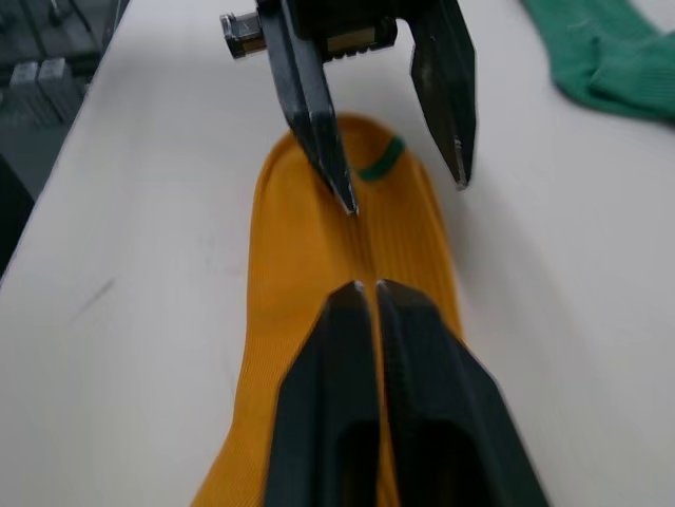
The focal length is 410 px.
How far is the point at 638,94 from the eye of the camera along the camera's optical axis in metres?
0.23

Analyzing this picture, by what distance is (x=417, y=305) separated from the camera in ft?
0.26

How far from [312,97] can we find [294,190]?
4.6 cm

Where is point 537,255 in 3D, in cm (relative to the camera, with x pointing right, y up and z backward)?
(8.6, -0.1, -17.6)

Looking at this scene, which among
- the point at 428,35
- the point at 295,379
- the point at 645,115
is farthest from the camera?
the point at 645,115

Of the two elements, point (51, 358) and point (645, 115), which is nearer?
point (51, 358)

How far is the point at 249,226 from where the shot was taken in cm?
18.3

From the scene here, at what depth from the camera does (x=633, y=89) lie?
23.6 centimetres

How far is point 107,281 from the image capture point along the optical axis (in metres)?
0.17

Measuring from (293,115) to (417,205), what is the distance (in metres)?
0.06

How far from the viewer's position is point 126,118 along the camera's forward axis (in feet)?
0.75

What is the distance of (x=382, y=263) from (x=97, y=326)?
0.11 metres

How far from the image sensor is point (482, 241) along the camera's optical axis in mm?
179

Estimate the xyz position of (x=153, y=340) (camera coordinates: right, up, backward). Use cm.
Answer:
(-7.0, -3.3, -15.5)

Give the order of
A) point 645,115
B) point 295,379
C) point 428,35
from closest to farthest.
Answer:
point 295,379 → point 428,35 → point 645,115

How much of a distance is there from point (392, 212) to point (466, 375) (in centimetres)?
10.7

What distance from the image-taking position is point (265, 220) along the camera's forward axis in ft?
0.56

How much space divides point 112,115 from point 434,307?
0.747 feet

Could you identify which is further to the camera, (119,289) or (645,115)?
(645,115)

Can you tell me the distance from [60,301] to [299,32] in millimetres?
139

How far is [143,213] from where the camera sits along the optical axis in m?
0.19

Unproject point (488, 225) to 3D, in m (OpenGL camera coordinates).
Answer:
(0.068, 0.012, -0.184)
